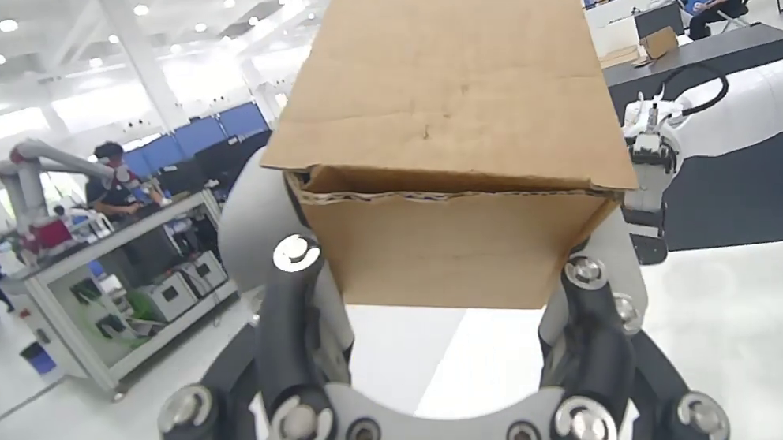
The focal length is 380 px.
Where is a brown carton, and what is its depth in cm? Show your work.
Position in the image: (446, 143)
Edges: (270, 139), (626, 152)
Size in the image = √((626 − 270)² + (152 − 139)²) = 356 px
Physical size ≈ 8.0 cm
Depth = focal length × physical size ÷ size in the image = 380 × 8.0 ÷ 356 = 8.5 cm
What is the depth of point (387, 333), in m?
1.86
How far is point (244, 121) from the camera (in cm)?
574.3
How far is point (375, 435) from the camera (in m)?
0.06
